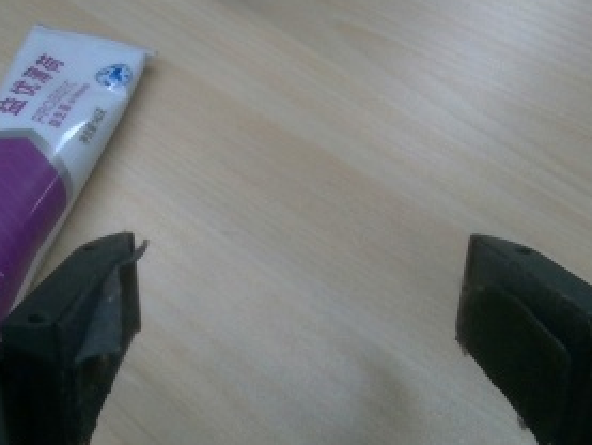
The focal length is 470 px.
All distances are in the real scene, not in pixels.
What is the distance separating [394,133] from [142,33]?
11.3cm

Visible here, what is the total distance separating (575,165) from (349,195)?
0.289 feet

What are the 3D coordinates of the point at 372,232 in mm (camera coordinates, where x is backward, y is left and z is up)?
(-155, -25, -3)

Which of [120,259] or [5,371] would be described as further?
[120,259]

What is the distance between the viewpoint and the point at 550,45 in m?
0.217

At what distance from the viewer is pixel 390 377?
0.432 ft

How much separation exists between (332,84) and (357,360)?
11.0cm

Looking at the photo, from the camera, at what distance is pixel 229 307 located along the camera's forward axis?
0.136 meters

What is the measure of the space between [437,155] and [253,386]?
0.107m

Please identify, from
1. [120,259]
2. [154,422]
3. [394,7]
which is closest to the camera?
[120,259]

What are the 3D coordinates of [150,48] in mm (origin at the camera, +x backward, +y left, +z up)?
(-189, 61, 72)

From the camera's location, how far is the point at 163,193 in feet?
0.503

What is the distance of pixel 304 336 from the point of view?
134 millimetres

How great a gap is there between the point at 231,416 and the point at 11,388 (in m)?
0.071

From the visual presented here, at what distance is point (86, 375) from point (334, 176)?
115mm

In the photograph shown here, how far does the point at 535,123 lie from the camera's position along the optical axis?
19.1 cm

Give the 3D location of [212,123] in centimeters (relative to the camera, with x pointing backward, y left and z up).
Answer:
(-17.2, 3.1, 3.7)

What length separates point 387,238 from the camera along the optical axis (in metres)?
0.155

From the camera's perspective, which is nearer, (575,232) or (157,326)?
(157,326)

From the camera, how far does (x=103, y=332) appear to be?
0.236 ft

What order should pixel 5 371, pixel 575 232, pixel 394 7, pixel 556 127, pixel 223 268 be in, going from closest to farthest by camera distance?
pixel 5 371 < pixel 223 268 < pixel 575 232 < pixel 556 127 < pixel 394 7

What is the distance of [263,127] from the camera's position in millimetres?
174

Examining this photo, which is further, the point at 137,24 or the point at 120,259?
the point at 137,24
